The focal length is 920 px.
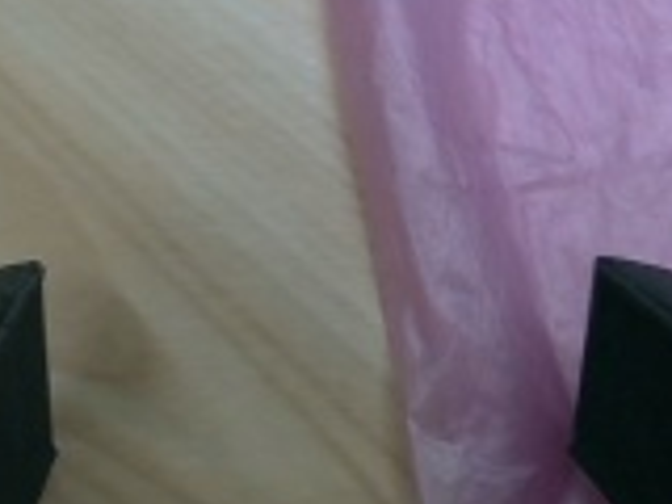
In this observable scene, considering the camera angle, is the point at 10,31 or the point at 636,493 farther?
the point at 10,31

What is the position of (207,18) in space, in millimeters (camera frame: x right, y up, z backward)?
(-18, 33, -127)

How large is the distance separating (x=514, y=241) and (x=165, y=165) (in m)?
0.046

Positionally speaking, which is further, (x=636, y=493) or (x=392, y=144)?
(x=392, y=144)

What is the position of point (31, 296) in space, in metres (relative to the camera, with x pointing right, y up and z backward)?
(-0.029, -0.004, -0.084)

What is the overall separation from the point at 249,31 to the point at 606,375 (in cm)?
6.7

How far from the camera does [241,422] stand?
0.359ft

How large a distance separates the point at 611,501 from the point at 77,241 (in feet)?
0.228

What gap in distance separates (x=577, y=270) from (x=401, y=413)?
0.030 meters

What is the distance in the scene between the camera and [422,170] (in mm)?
122

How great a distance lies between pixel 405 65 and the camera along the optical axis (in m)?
0.127

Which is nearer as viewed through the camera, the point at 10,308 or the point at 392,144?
the point at 10,308

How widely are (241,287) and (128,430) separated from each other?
0.023m

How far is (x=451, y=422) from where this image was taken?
112 millimetres

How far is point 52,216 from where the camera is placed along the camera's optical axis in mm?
116

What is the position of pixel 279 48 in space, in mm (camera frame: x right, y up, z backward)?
(-8, 28, -126)

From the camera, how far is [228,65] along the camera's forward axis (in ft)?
0.409

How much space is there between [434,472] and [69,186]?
0.059m

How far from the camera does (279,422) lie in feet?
0.361

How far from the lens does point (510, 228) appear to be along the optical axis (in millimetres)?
121

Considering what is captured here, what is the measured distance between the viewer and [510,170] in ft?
0.403
